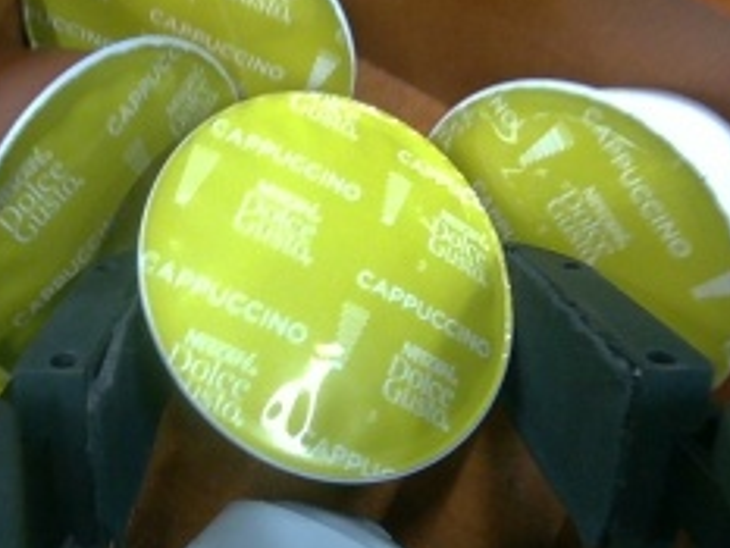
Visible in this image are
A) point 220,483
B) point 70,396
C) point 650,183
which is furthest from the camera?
point 220,483

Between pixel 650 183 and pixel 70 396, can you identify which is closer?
pixel 70 396

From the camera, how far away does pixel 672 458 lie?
0.073 metres

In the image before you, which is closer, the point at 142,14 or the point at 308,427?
the point at 308,427

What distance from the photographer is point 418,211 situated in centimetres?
8.3

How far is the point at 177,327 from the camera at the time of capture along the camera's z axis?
75mm

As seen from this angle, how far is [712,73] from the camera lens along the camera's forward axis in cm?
10.6

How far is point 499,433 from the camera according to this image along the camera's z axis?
4.87 inches

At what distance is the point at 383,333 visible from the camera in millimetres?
79

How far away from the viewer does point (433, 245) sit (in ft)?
0.273

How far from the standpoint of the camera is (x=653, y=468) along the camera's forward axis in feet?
0.240

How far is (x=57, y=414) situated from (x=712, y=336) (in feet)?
0.263

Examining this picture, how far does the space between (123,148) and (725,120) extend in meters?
0.091

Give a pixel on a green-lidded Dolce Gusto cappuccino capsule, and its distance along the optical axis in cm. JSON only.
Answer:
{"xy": [324, 283], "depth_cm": 7.8}

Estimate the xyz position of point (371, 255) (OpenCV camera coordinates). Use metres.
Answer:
(0.000, -0.002, 0.080)

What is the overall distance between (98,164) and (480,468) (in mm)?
81

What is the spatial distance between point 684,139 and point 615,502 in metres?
0.057

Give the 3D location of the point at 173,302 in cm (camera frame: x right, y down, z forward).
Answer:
(-2.2, 0.3, 7.5)
